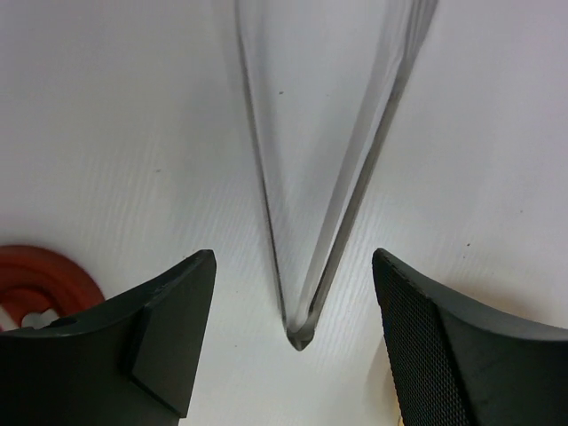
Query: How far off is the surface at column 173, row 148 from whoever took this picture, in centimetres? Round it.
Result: 24
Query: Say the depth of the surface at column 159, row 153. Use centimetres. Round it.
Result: 24
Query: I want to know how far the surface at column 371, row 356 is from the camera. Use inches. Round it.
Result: 11
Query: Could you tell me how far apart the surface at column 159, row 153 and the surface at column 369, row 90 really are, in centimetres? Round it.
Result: 16
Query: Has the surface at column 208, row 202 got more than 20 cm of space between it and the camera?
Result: Yes
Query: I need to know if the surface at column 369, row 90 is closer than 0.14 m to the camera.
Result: No
